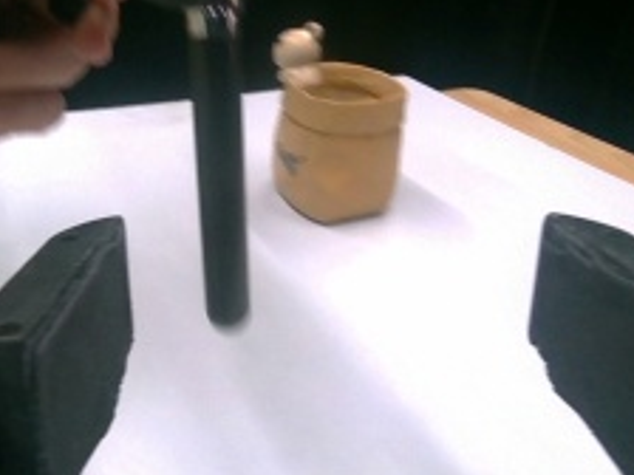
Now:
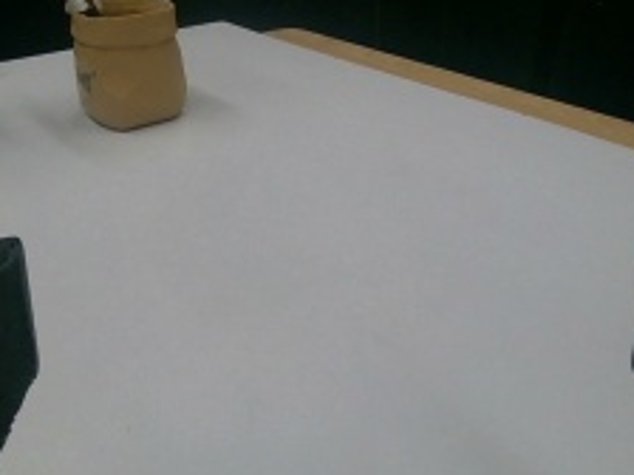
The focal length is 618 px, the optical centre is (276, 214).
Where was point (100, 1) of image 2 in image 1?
[319, 71]
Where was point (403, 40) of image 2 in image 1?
[558, 98]
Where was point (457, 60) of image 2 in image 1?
[616, 127]
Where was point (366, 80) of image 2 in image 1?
[595, 189]
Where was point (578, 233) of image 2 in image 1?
out of view
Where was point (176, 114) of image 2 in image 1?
[382, 209]
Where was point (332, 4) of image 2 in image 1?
[487, 50]
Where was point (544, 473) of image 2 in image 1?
out of view
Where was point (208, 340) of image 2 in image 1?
out of view
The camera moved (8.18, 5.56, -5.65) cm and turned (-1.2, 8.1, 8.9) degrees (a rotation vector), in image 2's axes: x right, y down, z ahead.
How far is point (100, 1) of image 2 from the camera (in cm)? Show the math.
Same point in image 1: (319, 71)
Lens distortion: small
Without the rotation = (319, 71) rotated by (1.2, -8.1, -8.9) degrees = (208, 59)
Parallax in x = 208 - 100 = 108 px
Pixels from centre = 208 - 276 = -68 px
Depth = (focal length * move right - pixels from centre * move ahead) / parallax = (618 * 8.18 - (-68) * (-5.65)) / 108 = (5055.24 - 384.2) / 108 = 4671.04 / 108 = 43.3 cm
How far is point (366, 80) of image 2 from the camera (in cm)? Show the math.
Same point in image 1: (595, 189)
Lens distortion: small
Without the rotation = (595, 189) rotated by (1.2, -8.1, -8.9) degrees = (484, 138)
Parallax in x = 484 - 366 = 118 px
Pixels from centre = 484 - 276 = 208 px
Depth = (focal length * move right - pixels from centre * move ahead) / parallax = (618 * 8.18 - 208 * (-5.65)) / 118 = (5055.24 - (-1175.2)) / 118 = 6230.44 / 118 = 52.8 cm
